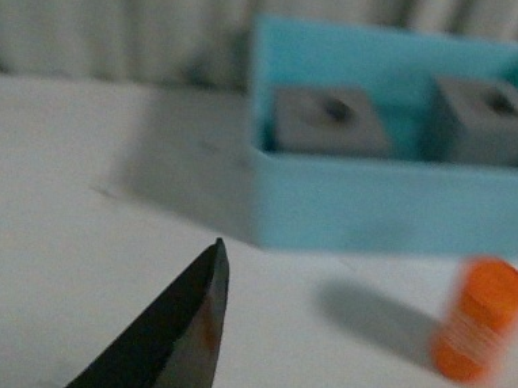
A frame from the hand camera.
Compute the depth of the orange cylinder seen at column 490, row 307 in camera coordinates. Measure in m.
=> Somewhere near 0.318 m.
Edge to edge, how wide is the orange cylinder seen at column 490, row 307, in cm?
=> Maybe 4.1 cm.
